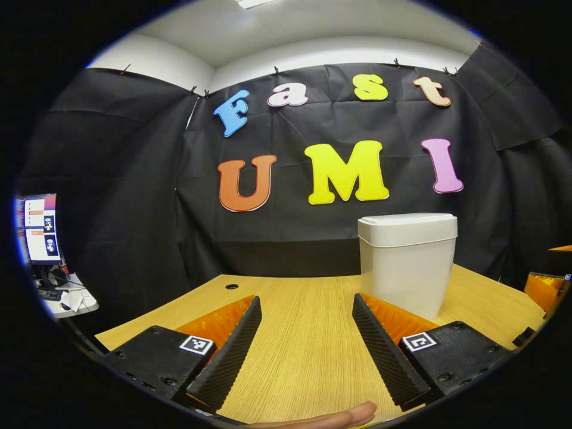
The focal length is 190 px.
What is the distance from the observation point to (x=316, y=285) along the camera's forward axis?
64.3 cm

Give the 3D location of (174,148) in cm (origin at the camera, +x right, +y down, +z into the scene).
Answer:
(-63.2, -41.6, 86.9)

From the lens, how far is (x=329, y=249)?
736 mm

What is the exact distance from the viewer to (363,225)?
0.366 meters

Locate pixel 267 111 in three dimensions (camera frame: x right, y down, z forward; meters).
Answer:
(-0.113, -0.622, 0.881)

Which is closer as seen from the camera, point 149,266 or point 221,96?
point 149,266

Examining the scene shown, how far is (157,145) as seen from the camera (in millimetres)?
762

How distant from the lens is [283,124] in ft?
2.797

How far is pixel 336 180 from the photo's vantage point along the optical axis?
766 millimetres

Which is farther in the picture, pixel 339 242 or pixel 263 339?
pixel 339 242

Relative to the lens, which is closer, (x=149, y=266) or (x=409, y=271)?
(x=409, y=271)

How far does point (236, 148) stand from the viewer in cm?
87.9

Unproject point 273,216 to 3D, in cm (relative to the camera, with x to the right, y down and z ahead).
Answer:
(-5.5, 1.0, 80.7)

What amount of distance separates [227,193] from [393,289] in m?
0.782

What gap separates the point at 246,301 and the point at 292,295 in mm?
486

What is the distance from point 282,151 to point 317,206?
0.337 m

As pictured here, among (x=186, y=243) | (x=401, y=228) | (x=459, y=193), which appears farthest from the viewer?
(x=186, y=243)

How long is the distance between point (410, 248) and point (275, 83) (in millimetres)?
1193

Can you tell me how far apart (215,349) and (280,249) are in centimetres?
71.8

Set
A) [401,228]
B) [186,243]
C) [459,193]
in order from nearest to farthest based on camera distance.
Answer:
[401,228], [459,193], [186,243]

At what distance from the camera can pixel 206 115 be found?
3.063 feet

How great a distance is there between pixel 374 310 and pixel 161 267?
0.955 m

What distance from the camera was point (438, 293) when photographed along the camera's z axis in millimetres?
264
